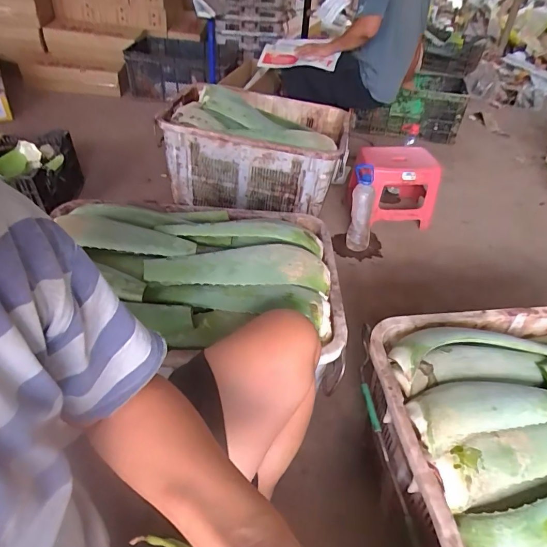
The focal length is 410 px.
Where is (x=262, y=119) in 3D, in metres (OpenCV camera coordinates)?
(-0.041, -0.599, 1.585)

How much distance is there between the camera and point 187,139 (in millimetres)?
1479

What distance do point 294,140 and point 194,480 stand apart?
4.180ft

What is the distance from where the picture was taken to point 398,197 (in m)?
1.954

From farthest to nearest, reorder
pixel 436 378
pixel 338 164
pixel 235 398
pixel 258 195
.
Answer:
pixel 258 195
pixel 338 164
pixel 436 378
pixel 235 398

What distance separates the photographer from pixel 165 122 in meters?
1.437

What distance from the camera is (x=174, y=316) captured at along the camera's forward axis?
769mm

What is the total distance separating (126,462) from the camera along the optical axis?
0.385m

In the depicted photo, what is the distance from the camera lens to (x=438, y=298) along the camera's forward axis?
1.456m

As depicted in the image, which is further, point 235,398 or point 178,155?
point 178,155

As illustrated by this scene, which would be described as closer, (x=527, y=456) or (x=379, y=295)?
(x=527, y=456)

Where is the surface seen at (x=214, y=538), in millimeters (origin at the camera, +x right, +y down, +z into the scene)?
(-46, 208, 319)

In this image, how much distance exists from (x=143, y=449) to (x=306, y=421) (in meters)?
0.300

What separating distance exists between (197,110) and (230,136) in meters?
0.174

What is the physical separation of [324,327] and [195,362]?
0.287 meters

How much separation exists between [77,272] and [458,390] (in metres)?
0.587

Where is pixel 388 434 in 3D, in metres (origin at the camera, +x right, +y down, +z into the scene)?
(0.210, 0.295, 0.745)

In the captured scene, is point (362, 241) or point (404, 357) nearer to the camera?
point (404, 357)

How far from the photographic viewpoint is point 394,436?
738 millimetres

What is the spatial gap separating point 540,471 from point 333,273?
502 mm

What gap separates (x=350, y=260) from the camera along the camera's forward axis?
1571mm

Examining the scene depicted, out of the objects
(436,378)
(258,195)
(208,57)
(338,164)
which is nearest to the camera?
(436,378)

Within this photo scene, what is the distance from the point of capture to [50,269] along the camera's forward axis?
0.899ft
